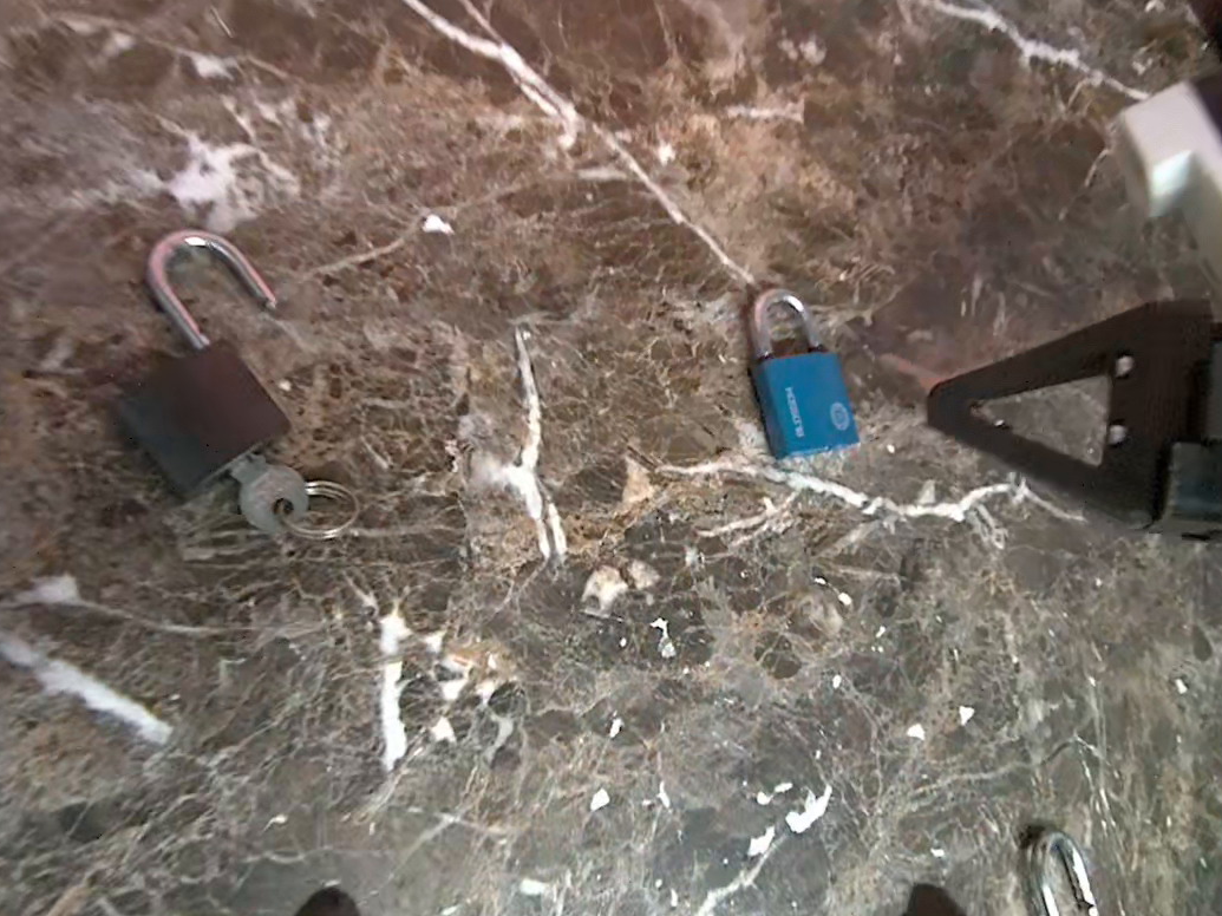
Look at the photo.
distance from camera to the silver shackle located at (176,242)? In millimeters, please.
214 millimeters, roughly.
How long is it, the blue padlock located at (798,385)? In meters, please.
0.068 meters or so.
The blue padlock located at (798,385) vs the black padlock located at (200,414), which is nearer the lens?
The black padlock is nearer.
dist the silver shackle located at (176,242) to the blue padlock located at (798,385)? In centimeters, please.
Roughly 20.3 centimeters.
